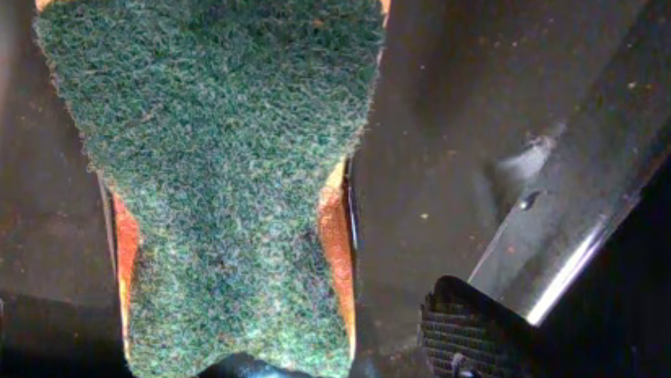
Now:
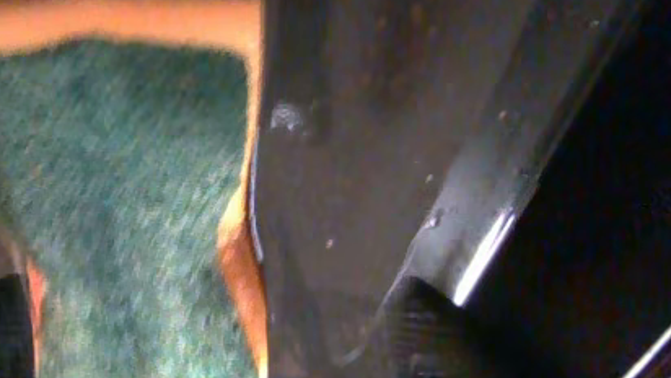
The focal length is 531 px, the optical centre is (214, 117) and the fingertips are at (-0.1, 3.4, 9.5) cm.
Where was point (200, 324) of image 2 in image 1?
[298, 286]
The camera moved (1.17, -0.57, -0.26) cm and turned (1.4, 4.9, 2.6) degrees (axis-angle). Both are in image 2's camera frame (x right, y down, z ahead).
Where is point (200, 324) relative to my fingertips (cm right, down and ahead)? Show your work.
Same point in image 1: (298, 286)
Lens distortion: small
With the camera's turn undone = (298, 286) rotated by (-1.4, -4.9, -2.6) degrees = (260, 296)
Parallax in x = 260 − 200 = 60 px
Pixels from centre = 260 − 214 = 46 px
Depth = (focal length × move right − pixels from centre × move ahead) / parallax = (531 × 1.17 − 46 × (-0.26)) / 60 = (621.27 − (-11.96)) / 60 = 633.23 / 60 = 10.6 cm
Right of the camera = (x − centre x) × depth / focal length = (200 − 214) × 10.6 / 531 = -0.3 cm
Down from the camera = (y − centre y) × depth / focal length = (324 − 117) × 10.6 / 531 = 4.1 cm
From the fingertips = (right, down, depth) − fingertips = (-0.3, 4.1, 10.6) − (-0.1, 3.4, 9.5) = (-0.2, 0.7, 1.1) cm
Between the fingers? maybe
